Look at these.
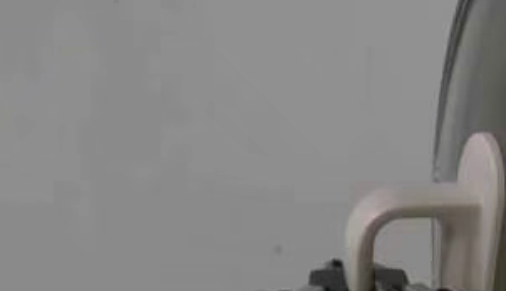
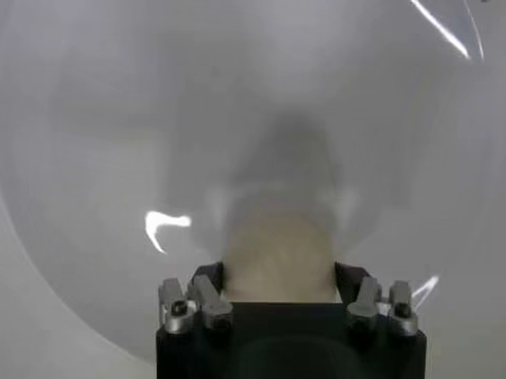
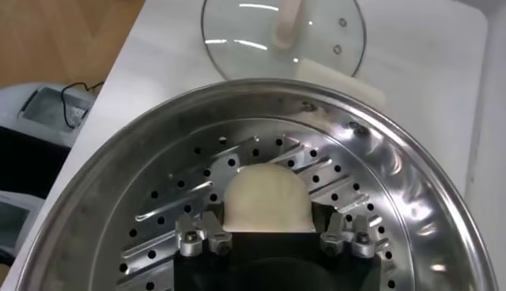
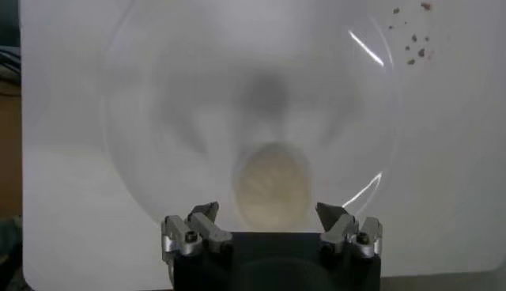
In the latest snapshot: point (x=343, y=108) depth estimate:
30.1 centimetres
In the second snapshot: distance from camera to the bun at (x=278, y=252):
22.7 centimetres
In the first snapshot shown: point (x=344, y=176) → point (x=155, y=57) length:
19.6 centimetres
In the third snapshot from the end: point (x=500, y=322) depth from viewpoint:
26.5 centimetres
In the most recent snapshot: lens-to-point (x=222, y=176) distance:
29.1 centimetres
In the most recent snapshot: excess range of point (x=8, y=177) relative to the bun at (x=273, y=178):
65.6 centimetres
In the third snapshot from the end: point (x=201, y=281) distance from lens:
17.8 centimetres
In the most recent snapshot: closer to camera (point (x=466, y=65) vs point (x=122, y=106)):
point (x=122, y=106)
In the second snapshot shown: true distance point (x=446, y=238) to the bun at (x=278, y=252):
12.9 centimetres
